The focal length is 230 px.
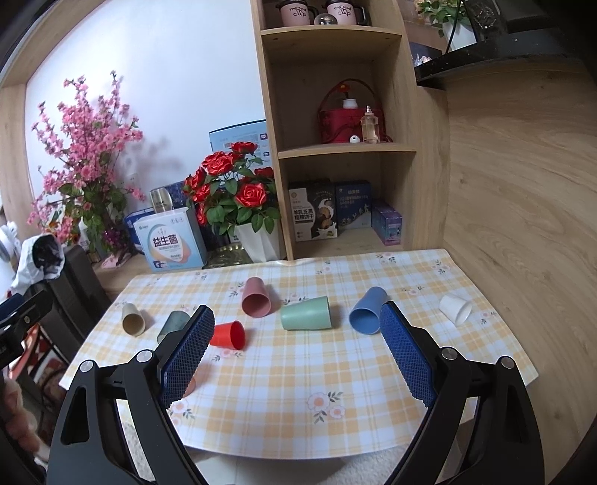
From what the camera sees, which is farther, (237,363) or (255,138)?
(255,138)

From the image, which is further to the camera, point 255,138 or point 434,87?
point 255,138

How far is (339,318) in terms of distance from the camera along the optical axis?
50.8 centimetres

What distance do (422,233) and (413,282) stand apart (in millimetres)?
203

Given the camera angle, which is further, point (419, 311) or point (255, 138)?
point (255, 138)

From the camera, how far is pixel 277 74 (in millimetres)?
737

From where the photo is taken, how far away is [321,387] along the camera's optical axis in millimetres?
357

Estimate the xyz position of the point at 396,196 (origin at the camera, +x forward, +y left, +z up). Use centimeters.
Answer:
(79.6, -38.2, 19.4)

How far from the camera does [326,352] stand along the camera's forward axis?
0.428 metres

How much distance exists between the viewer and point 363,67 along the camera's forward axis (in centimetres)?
69.9

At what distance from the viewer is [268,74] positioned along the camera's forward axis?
19.29 inches

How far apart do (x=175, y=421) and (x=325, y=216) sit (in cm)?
81.3

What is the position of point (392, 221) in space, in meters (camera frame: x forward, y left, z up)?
(0.770, -0.349, 0.096)

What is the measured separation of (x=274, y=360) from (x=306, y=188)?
0.613 m

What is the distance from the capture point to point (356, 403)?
0.316 m

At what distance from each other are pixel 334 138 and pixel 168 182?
0.796 m

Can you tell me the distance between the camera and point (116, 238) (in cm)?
97.3

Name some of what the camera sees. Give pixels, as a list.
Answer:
- wood wall (522, 187)
